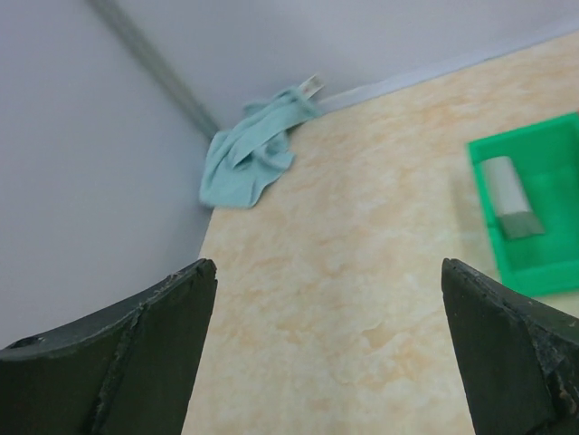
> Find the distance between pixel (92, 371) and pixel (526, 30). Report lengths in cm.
75.3 centimeters
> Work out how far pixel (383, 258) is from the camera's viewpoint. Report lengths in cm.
49.6 centimeters
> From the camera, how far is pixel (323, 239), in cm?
56.7 centimeters
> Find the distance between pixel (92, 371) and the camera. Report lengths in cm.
7.7 centimeters
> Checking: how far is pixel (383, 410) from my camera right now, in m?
0.389 meters
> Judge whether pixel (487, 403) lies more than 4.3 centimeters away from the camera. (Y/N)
Y
